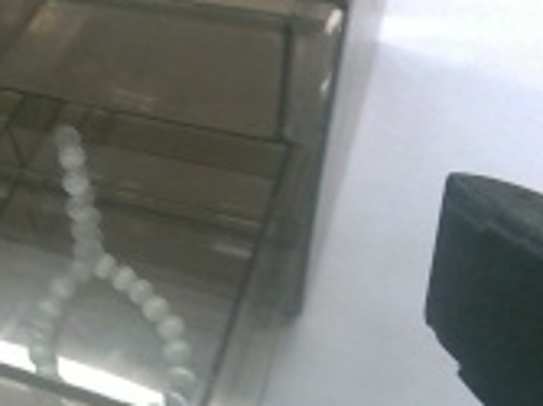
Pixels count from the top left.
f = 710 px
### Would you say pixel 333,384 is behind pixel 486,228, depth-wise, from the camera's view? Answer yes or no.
Yes.

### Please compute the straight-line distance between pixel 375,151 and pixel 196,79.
11.9 centimetres.

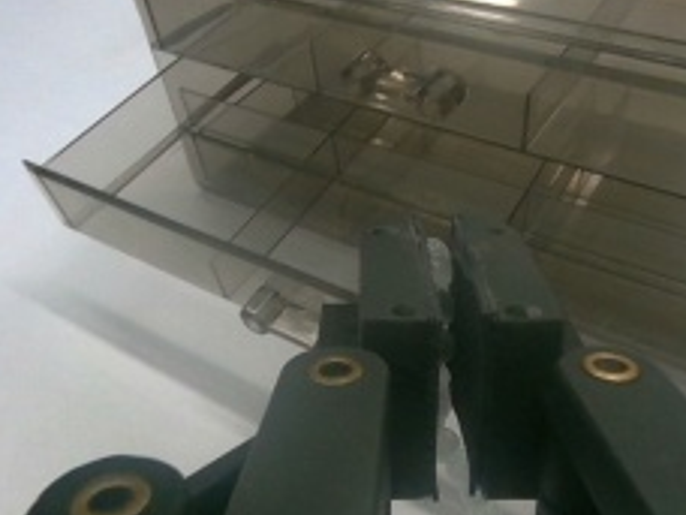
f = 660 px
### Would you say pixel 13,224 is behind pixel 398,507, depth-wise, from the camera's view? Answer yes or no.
Yes.

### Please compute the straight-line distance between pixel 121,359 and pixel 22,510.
5.7 centimetres.

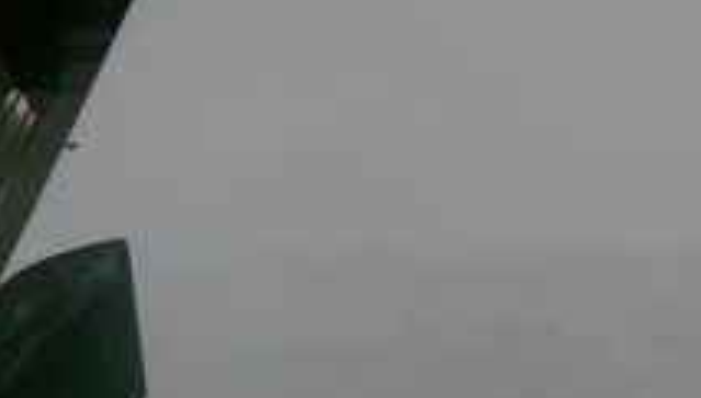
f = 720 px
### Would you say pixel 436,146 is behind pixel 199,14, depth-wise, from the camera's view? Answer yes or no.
No.

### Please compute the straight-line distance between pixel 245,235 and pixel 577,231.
8.7 centimetres.

